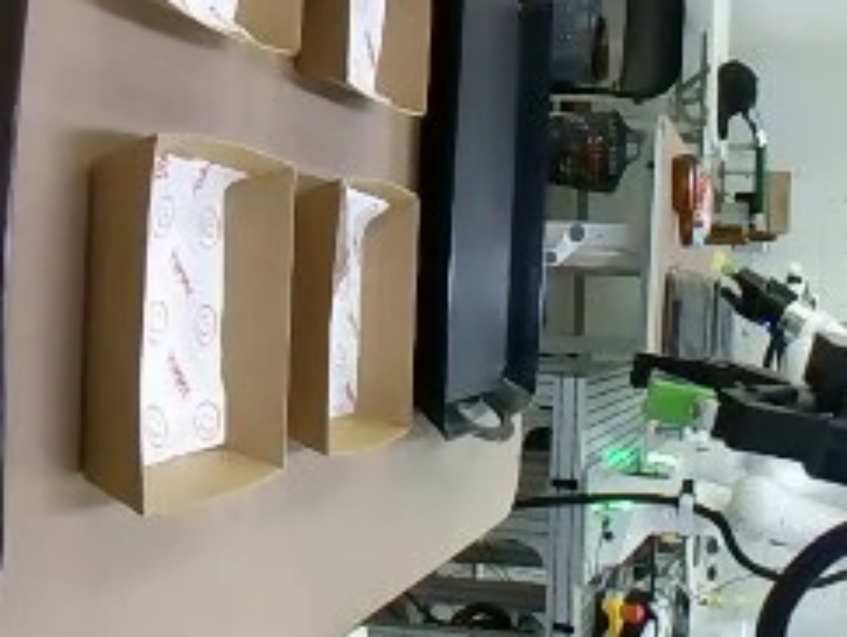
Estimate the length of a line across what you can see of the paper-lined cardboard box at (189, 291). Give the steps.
Physical size ≈ 15.8 cm
Opposite edges: (181, 510), (195, 139)
Size in the image = √((195 − 181)² + (510 − 139)²) = 371 px
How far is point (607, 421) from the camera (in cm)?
263.7
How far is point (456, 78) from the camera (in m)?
0.855
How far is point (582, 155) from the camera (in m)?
3.501
